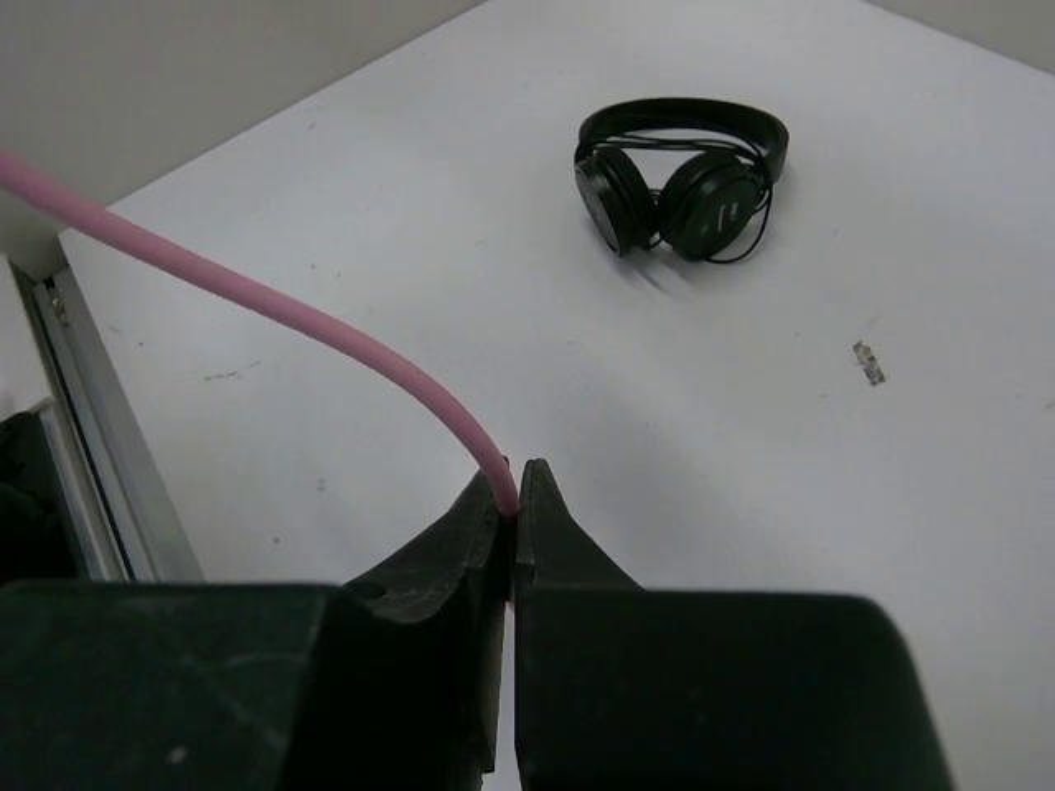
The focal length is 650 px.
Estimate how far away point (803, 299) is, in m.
0.42
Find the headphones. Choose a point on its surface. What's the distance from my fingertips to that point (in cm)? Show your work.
Where the fingertips would meet: pixel (516, 473), depth ≈ 14.9 cm
Headphones: pixel (712, 196), depth ≈ 39.4 cm
Ahead = object depth − fingertip depth = 39.4 − 14.9 = 24.5 cm
Right of the fingertips ≈ 11.0 cm
Down from the fingertips ≈ -13.8 cm
Total distance = √(ahead² + right² + down²) = √(24.5² + 11.0² + (-13.8)²) = 30.2 cm
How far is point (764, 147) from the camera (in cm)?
48.2
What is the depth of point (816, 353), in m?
0.39
